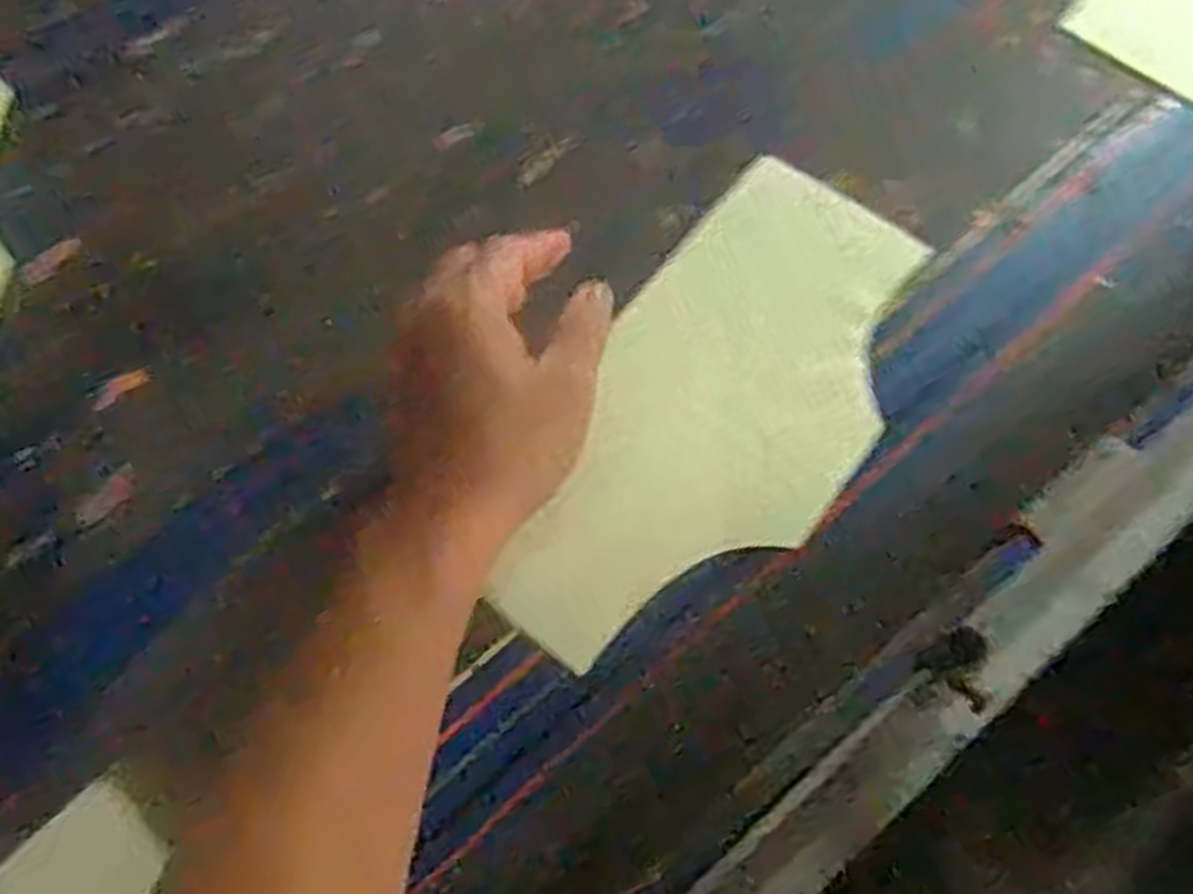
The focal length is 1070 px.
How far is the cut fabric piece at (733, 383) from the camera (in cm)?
57.8
